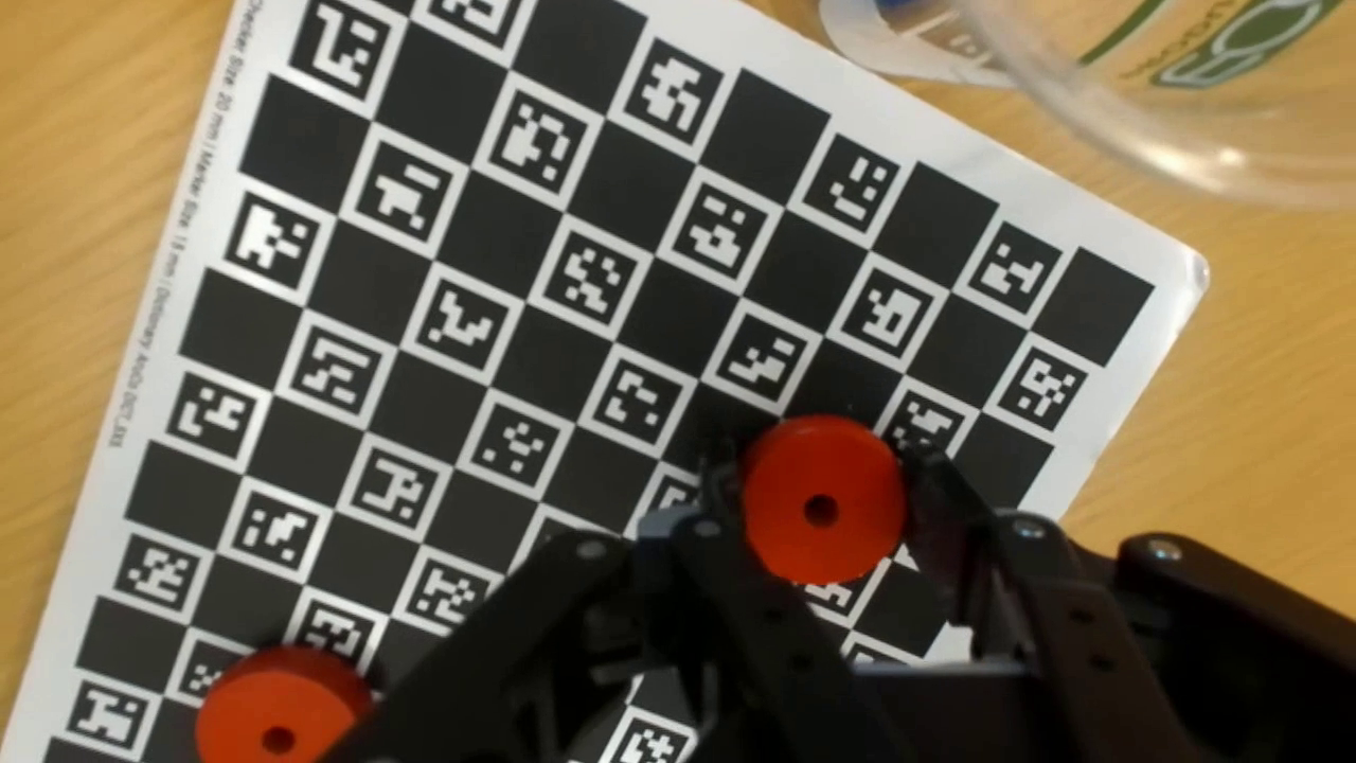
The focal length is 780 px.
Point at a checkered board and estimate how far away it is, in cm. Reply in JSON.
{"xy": [576, 234], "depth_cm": 15.7}
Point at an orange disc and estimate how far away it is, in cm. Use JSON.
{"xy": [826, 507], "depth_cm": 16.7}
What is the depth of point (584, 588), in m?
0.108
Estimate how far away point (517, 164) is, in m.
0.153
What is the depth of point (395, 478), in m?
0.169
